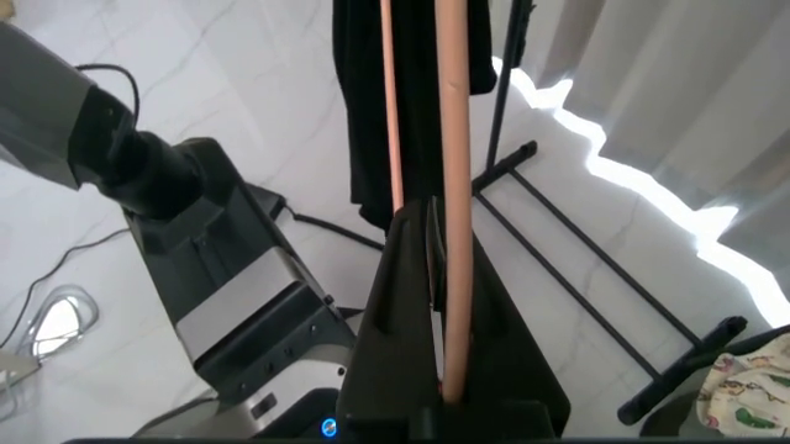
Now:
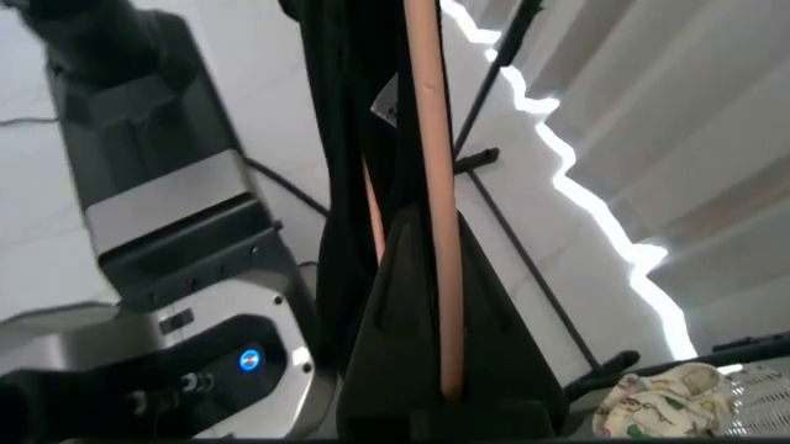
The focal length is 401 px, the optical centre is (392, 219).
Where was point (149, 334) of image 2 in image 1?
[245, 422]
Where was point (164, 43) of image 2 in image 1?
[203, 167]
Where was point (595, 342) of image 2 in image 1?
[688, 317]
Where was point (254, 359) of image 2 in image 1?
[333, 426]
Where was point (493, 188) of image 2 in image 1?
[537, 181]
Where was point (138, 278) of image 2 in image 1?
[227, 372]
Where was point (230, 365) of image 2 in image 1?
[315, 435]
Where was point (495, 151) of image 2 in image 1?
[532, 144]
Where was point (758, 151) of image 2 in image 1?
out of view
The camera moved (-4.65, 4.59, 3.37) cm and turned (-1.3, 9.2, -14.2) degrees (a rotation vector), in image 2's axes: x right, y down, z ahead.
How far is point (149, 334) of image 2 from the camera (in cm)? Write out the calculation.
Same point in image 1: (245, 422)
Lens distortion: small
Without the rotation = (245, 422) rotated by (1.3, -9.2, 14.2) degrees = (120, 374)
Shift in y = 374 − 334 = 40 px
Pixels from centre = 374 − 219 = 155 px
Depth = (focal length × move down − pixels from centre × move ahead) ÷ shift = (401 × 4.59 − 155 × 3.37) ÷ 40 = (1840.59 − 522.35) ÷ 40 = 1318.24 ÷ 40 = 33.0 cm
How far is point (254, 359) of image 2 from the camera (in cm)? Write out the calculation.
Same point in image 1: (333, 426)
Lens distortion: small
Without the rotation = (333, 426) rotated by (1.3, -9.2, 14.2) degrees = (216, 395)
Shift in x = 216 − 254 = -38 px
Pixels from centre = 216 − 392 = -176 px
Depth = (focal length × move right − pixels from centre × move ahead) ÷ shift = (401 × (-4.65) − (-176) × 3.37) ÷ (-38) = (-1864.65 − (-593.12)) ÷ (-38) = -1271.53 ÷ (-38) = 33.5 cm
